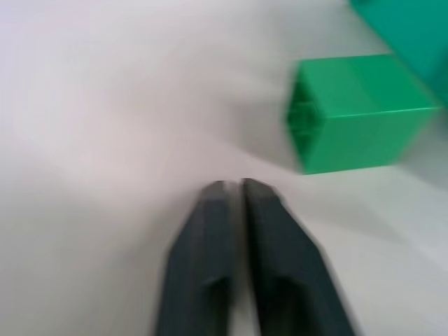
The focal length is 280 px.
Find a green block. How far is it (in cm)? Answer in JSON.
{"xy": [358, 108], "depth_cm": 9.1}
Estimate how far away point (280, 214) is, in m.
0.072
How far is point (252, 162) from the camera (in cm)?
11.4
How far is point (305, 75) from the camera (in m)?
0.101
